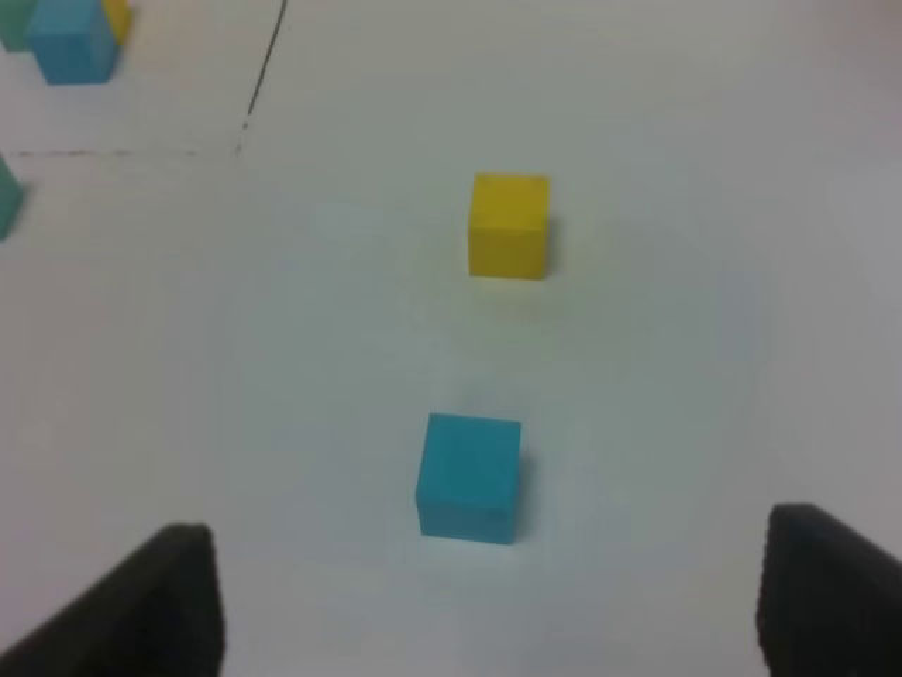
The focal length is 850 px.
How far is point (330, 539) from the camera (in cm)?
36.6
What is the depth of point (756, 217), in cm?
48.0
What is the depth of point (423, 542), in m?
0.364
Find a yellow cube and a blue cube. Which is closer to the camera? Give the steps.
Yellow cube: pixel (509, 226), depth ~ 42.9 cm
Blue cube: pixel (470, 477), depth ~ 34.1 cm
Comparison: 34.1 < 42.9
Closer: blue cube
